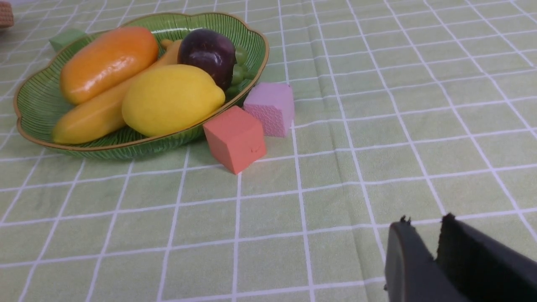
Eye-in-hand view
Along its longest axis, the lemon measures 8.2 centimetres.
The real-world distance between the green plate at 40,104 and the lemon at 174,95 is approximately 16.5 centimetres.
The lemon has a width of 5.4 centimetres.
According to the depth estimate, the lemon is 30.2 centimetres from the camera.
